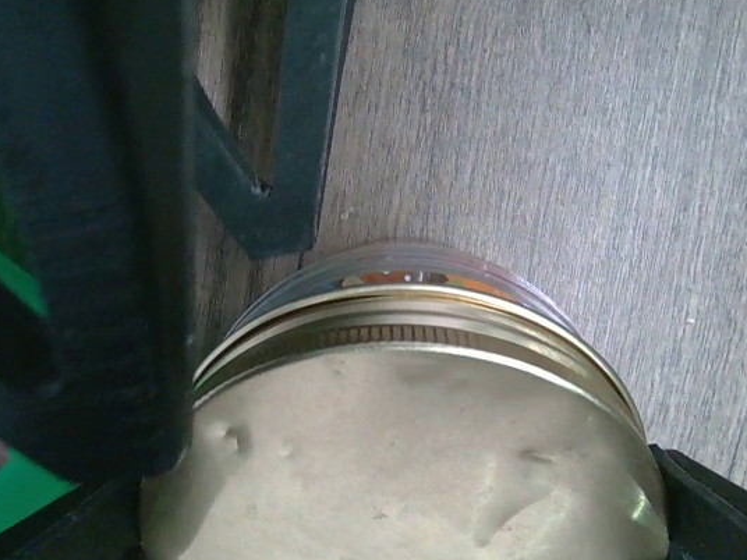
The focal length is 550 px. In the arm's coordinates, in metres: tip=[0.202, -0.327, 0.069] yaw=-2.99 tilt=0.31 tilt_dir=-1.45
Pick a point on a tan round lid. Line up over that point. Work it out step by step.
Tan round lid: pixel (390, 479)
Where the gripper would land: (402, 484)
Error right in the picture ≈ -0.001 m
Error up in the picture ≈ 0.011 m
Picture right, in the arm's axes = (cos(yaw), sin(yaw)) = (cos(-2.99), sin(-2.99)) = (-0.989, -0.151)
Picture up, in the arm's axes = (-sin(yaw), cos(yaw)) = (0.151, -0.989)
Move = error right × picture right + error up × picture up = -0.001 × (-0.989, -0.151) + 0.011 × (0.151, -0.989) = (0.003, -0.011) m
Goal = tip + move = (0.202, -0.327) + (0.003, -0.011) = (0.205, -0.338) m
Length of the move = √(0.003² + (-0.011)²) = 0.011 m
Already lined up (within 0.02 m)? 0.011 < 0.02, so yes
